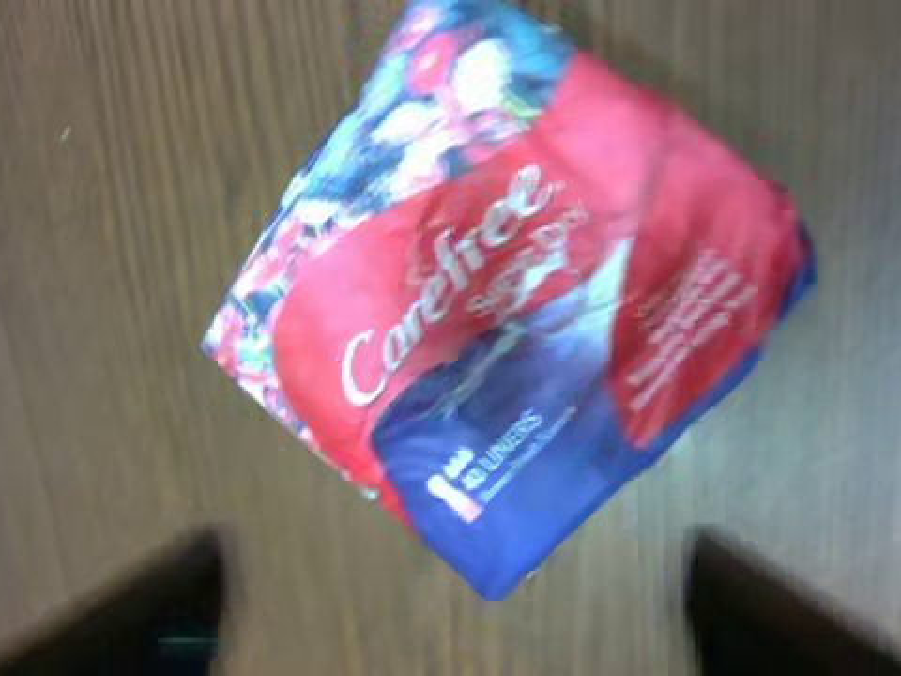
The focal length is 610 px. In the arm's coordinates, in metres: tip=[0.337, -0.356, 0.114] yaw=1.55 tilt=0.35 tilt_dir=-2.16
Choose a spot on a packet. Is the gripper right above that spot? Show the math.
Packet: at (526, 273)
Spot straight below the gripper: (525, 423)
Gap right in the image ≈ -0.001 m
Gap up in the image ≈ 0.036 m
Image right, in the arm's axes = (cos(yaw), sin(yaw)) = (cos(1.55), sin(1.55)) = (0.021, 1.000)
Image up, in the arm's axes = (-sin(yaw), cos(yaw)) = (-1.000, 0.021)
Move = gap right × image right + gap up × image up = -0.001 × (0.021, 1.000) + 0.036 × (-1.000, 0.021) = (-0.036, 0.000) m
Goal = tip + move = (0.337, -0.356) + (-0.036, 0.000) = (0.301, -0.356) m
Length of the move = √((-0.036)² + 0.000²) = 0.036 m
Lined up (within 0.02 m)? 0.036 ≥ 0.02, so no
